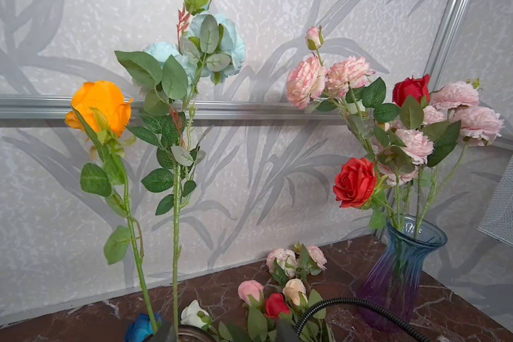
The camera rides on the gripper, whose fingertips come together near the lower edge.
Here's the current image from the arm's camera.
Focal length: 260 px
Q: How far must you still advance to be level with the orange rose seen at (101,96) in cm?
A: 23.8 cm
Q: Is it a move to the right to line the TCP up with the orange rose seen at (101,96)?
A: no
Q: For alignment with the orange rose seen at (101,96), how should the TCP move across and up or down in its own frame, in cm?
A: left 13.3 cm, up 4.2 cm
